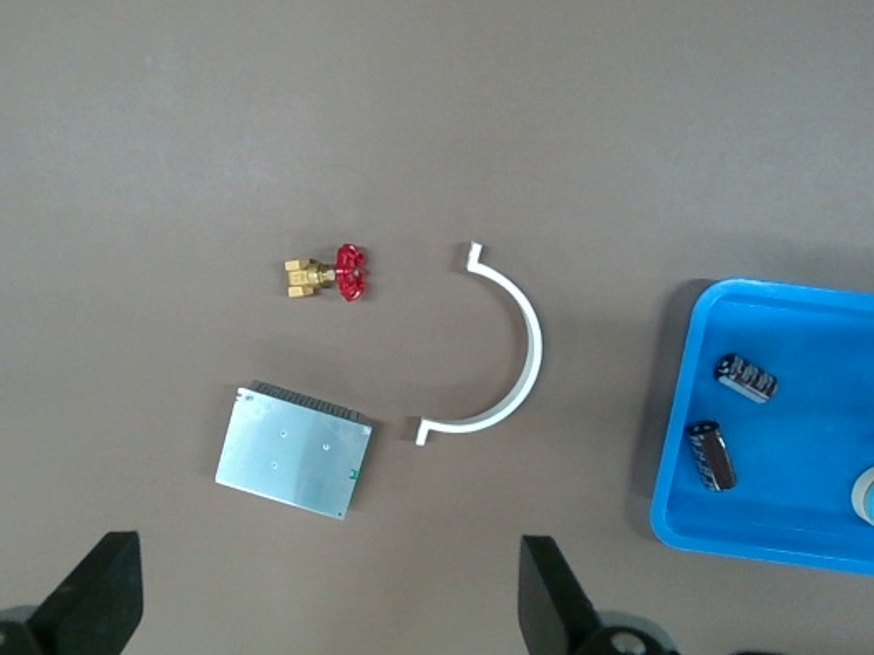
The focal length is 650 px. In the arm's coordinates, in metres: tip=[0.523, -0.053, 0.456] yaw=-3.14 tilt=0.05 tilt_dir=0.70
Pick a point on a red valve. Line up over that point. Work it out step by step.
Red valve: at (352, 271)
Going straight down, the gripper lands at: (380, 332)
Gap right in the image ≈ -0.022 m
Gap up in the image ≈ 0.061 m
Image right, in the arm's axes = (cos(yaw), sin(yaw)) = (cos(-3.14), sin(-3.14)) = (-1.000, -0.002)
Image up, in the arm's axes = (-sin(yaw), cos(yaw)) = (0.002, -1.000)
Move = gap right · image right + gap up · image up = -0.022 · (-1.000, -0.002) + 0.061 · (0.002, -1.000) = (0.022, -0.061) m
New position = tip + move = (0.523, -0.053) + (0.022, -0.061) = (0.545, -0.114) m
Distance to move = √(0.022² + (-0.061)²) = 0.065 m
Already lined up (within 0.02 m)? 0.065 ≥ 0.02, so no
